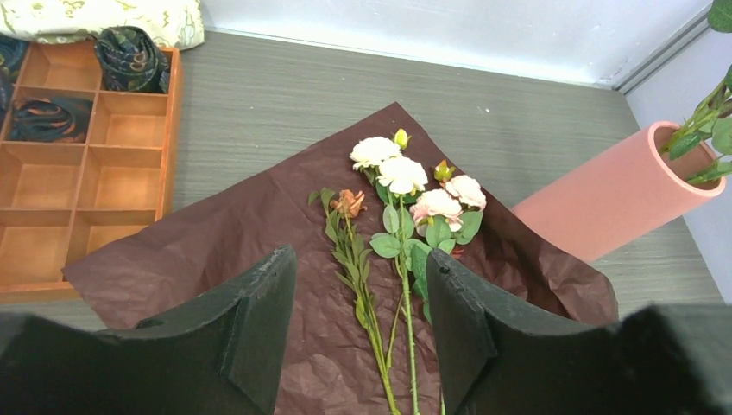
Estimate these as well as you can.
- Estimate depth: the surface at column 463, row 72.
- I'd estimate 746 mm.
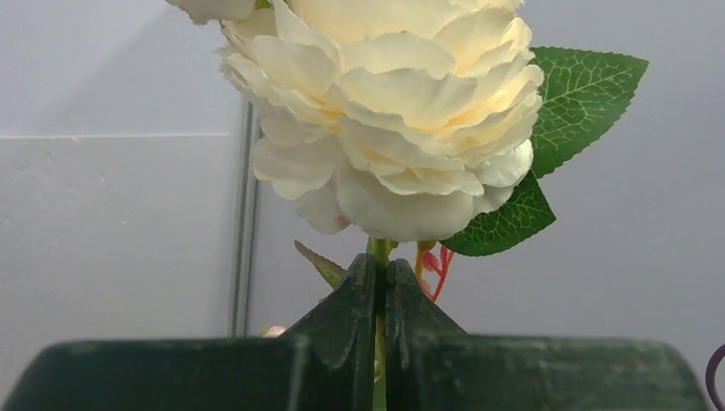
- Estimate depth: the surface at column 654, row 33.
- I'd estimate 567 mm.
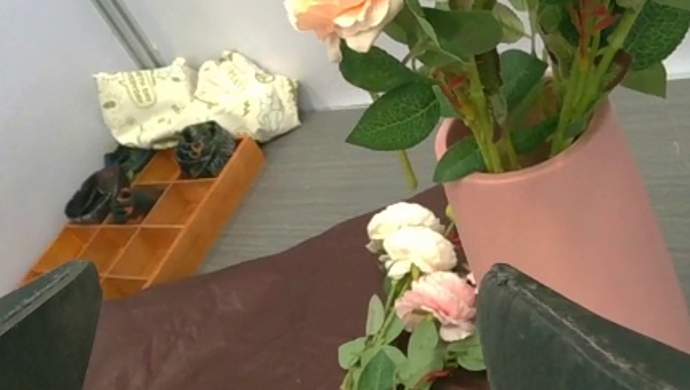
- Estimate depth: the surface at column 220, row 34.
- I'd estimate 1009 mm.
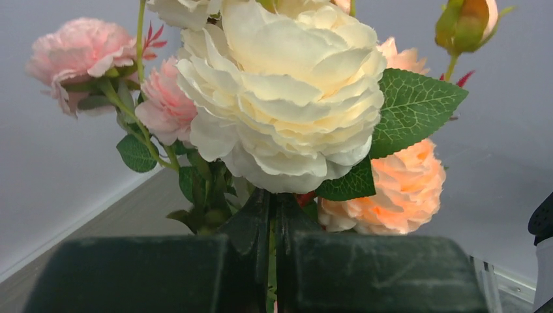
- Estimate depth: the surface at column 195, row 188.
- I'd estimate 199 mm.
